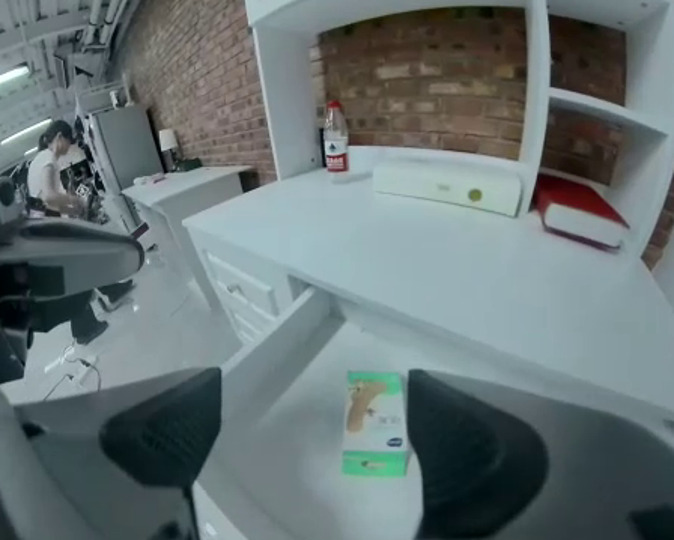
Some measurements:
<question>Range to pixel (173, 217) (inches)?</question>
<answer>36.2 inches</answer>
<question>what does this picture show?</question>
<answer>a gripper reaches over an open drawer of a white desk with a small green and white box inside, in a room with a brick wall and a person in the background.</answer>
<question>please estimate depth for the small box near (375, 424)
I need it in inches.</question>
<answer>9.4 inches</answer>
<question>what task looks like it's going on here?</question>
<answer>picking up or placing a small box in a drawer</answer>
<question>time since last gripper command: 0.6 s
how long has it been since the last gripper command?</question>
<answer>0.6 s</answer>
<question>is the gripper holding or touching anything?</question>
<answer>doesn't look like it, the jaws are open around a small box</answer>
